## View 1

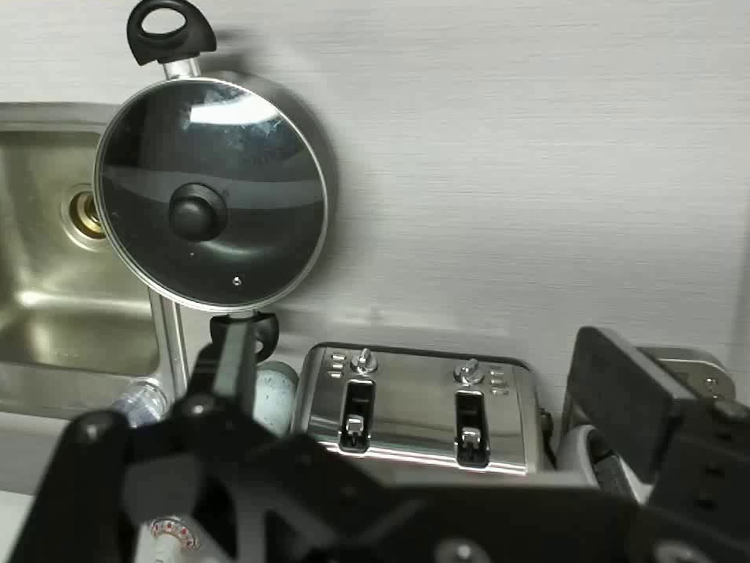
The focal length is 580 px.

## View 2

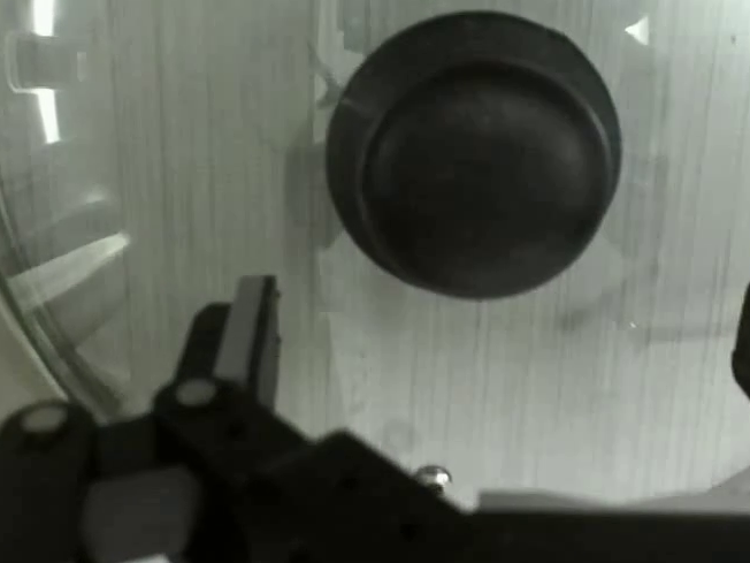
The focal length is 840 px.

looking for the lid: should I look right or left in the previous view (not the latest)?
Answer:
left
